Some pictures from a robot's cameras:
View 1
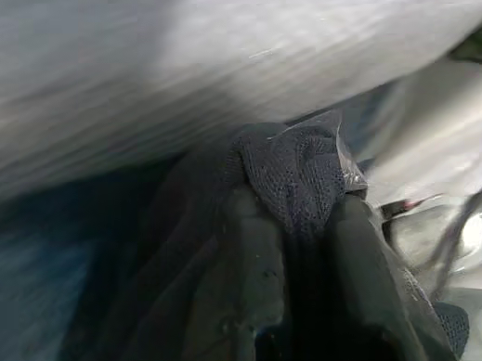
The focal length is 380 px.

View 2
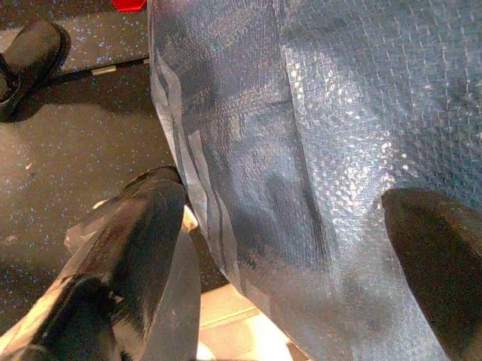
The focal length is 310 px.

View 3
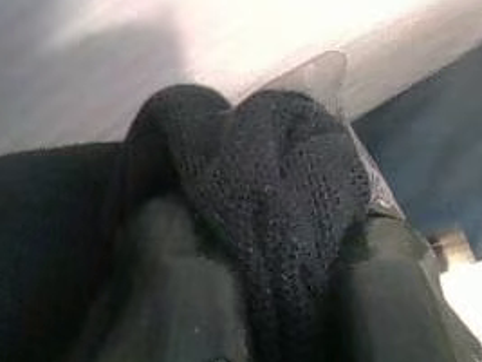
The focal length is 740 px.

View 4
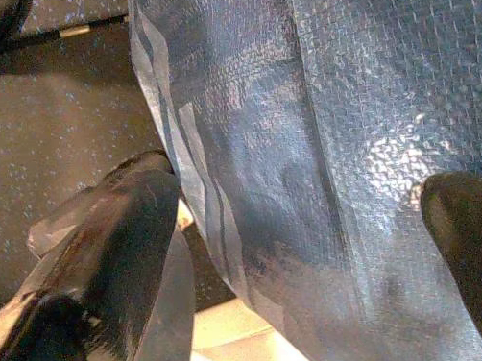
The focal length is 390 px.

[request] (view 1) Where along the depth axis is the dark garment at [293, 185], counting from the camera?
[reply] 8 centimetres
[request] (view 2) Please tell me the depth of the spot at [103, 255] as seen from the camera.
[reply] 6 centimetres
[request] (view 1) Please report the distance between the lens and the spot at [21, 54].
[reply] 9 centimetres
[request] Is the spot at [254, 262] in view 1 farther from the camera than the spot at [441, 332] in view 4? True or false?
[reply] false
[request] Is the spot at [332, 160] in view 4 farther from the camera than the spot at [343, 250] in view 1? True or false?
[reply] true
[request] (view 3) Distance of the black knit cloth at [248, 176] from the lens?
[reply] 8 centimetres
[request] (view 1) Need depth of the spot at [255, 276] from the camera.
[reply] 6 centimetres
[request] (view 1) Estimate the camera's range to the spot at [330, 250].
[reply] 7 centimetres
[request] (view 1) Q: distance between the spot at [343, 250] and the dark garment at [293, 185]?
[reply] 2 centimetres
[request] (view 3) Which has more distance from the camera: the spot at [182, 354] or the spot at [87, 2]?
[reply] the spot at [87, 2]
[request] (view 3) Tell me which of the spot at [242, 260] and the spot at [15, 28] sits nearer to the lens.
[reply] the spot at [242, 260]
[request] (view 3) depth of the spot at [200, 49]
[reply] 18 centimetres
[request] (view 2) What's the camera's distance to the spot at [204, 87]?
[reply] 20 centimetres
